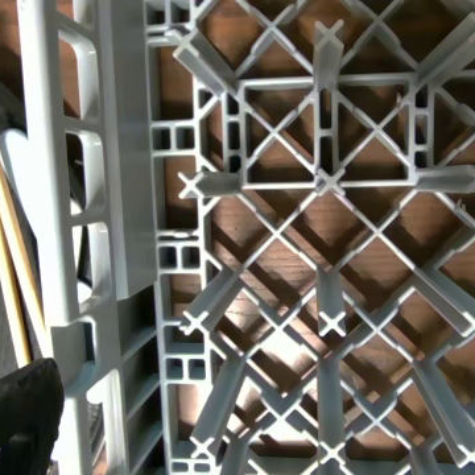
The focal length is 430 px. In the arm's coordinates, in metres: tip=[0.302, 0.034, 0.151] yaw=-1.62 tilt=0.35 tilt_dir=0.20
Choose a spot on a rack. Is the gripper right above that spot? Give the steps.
Rack: pixel (383, 198)
Spot straight below the gripper: (298, 269)
Gap right in the image ≈ 0.048 m
Gap up in the image ≈ 0.042 m
Image right, in the arm's axes = (cos(yaw), sin(yaw)) = (cos(-1.62), sin(-1.62)) = (-0.049, -0.999)
Image up, in the arm's axes = (-sin(yaw), cos(yaw)) = (0.999, -0.049)
Move = gap right × image right + gap up × image up = 0.048 × (-0.049, -0.999) + 0.042 × (0.999, -0.049) = (0.040, -0.050) m
New position = tip + move = (0.302, 0.034) + (0.040, -0.050) = (0.342, -0.016) m
Length of the move = √(0.040² + (-0.050)²) = 0.064 m
Lined up (within 0.02 m)? 0.064 ≥ 0.02, so no
